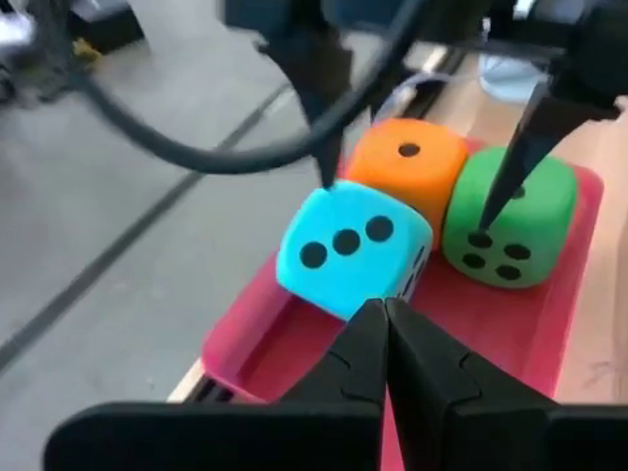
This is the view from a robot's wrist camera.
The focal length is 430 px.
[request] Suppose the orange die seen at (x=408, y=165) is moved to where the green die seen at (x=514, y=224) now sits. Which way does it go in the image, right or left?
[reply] Right.
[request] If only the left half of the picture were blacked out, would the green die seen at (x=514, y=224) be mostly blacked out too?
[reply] No.
